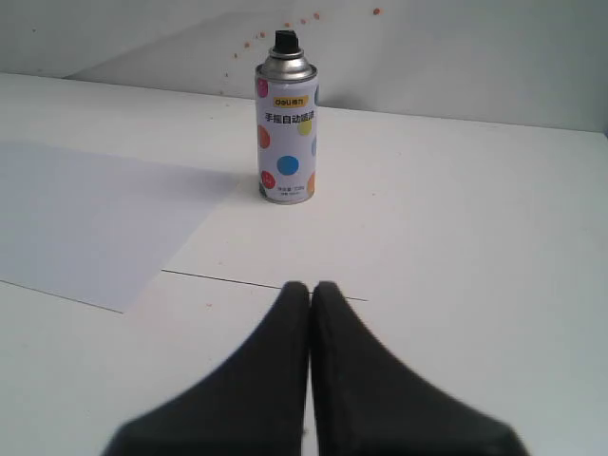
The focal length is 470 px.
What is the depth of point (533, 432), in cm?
28.2
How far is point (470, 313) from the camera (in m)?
0.361
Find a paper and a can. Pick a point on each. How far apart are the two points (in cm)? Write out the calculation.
Paper: at (93, 223), depth ≈ 44.3 cm
Can: at (286, 78), depth ≈ 40.9 cm
Offset in the image plane ≈ 22.3 cm
Depth offset = 44.3 − 40.9 = 3.4 cm
Distance = √(offset in the image plane² + depth offset²) = √(22.3² + 3.4²) = 22.6 cm
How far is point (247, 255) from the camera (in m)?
0.411
